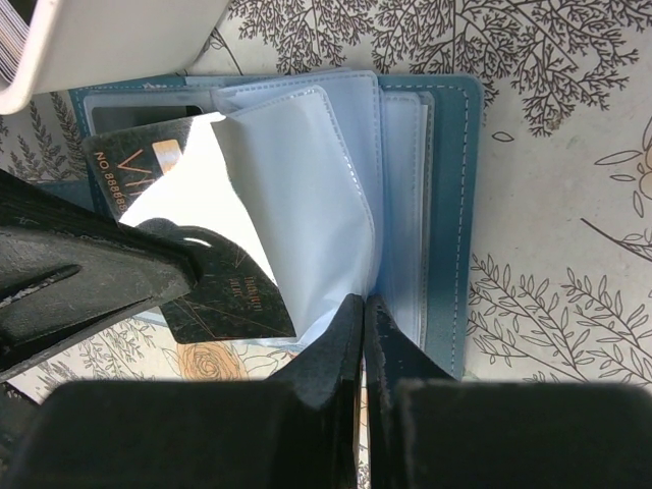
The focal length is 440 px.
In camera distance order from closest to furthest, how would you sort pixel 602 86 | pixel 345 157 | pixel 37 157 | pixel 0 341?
pixel 602 86, pixel 345 157, pixel 0 341, pixel 37 157

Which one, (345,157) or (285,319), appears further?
(285,319)

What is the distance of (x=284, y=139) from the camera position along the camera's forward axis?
0.452 feet

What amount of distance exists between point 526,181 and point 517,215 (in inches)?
0.40

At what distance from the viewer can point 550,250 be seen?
123mm

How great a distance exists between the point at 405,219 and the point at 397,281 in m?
0.022

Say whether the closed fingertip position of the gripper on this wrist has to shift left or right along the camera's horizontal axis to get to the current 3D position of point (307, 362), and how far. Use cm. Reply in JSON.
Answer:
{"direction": "left", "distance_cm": 1.7}

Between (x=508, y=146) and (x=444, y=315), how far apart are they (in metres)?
0.058

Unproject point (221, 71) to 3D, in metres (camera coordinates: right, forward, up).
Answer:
(-0.035, 0.153, 0.059)

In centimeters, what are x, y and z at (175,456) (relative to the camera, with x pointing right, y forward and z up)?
(-1.0, 3.1, -1.5)

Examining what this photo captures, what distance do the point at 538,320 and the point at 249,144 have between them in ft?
0.349

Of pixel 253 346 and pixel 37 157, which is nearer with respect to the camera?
pixel 253 346

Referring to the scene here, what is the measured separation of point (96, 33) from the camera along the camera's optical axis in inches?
4.34

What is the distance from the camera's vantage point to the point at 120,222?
0.542ft

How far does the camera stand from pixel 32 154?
21.3 centimetres

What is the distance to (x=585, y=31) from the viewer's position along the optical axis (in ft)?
0.337

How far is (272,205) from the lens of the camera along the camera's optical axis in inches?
5.85

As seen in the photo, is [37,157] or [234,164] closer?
[234,164]

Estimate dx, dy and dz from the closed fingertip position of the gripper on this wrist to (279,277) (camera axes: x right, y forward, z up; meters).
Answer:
(-0.029, 0.011, 0.008)

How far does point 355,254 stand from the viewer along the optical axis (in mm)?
142

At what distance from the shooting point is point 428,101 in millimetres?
121

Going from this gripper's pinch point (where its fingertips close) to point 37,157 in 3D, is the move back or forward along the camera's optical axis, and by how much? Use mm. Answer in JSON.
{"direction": "forward", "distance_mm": 64}

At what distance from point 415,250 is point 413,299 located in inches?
0.69

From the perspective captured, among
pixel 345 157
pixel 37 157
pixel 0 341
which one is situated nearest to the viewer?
pixel 345 157

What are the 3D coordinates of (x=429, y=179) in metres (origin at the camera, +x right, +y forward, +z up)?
(0.031, 0.129, 0.019)

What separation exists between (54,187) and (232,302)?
110 mm

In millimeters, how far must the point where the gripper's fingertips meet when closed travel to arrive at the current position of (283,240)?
35
